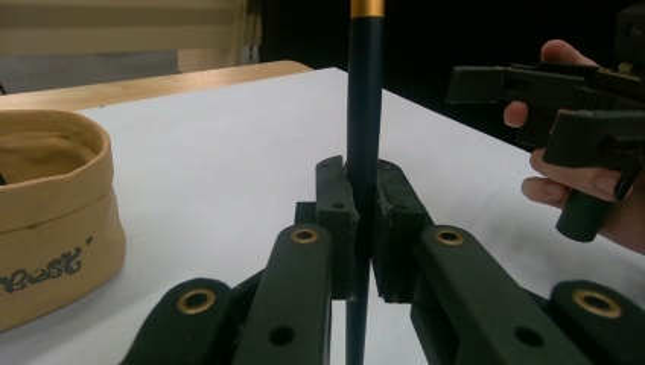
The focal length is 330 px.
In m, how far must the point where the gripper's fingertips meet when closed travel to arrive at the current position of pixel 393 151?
0.281

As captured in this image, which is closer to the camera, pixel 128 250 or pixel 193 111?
pixel 128 250

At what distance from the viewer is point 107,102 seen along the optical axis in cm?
37.2

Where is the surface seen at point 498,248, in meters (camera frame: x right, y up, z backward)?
(0.148, -0.056, -0.277)

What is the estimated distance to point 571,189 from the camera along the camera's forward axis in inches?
8.91

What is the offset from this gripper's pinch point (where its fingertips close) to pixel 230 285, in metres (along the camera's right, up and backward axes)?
(-0.063, -0.053, -0.080)

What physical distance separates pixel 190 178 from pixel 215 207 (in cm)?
4.0

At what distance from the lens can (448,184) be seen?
0.346 metres

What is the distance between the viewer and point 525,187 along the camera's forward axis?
9.61 inches

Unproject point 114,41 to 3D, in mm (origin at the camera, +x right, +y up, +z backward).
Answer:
(-855, 580, -1349)

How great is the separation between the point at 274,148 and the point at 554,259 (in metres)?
0.270

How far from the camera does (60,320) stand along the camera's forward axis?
0.516 ft

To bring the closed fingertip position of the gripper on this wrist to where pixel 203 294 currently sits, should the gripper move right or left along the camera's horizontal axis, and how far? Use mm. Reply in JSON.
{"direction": "left", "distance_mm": 32}

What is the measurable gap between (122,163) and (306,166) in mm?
154

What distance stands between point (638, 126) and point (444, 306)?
153 millimetres

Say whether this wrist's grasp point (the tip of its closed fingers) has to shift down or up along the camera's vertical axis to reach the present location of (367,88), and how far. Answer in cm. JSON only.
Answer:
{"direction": "up", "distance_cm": 3.2}

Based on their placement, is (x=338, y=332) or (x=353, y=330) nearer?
(x=353, y=330)

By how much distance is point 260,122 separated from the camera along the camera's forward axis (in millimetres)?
369

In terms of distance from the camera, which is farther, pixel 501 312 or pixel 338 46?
pixel 338 46

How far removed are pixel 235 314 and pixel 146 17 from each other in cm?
167.8

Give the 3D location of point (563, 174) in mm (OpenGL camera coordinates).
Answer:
(158, 6, -215)

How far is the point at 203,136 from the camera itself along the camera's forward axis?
320 mm

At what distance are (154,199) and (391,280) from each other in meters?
0.206

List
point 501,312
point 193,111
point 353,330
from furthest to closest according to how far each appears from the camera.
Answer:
point 193,111 > point 353,330 > point 501,312

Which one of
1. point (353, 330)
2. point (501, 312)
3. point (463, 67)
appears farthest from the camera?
point (463, 67)

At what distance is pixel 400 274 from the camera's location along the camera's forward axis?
0.083 metres

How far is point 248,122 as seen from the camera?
363 millimetres
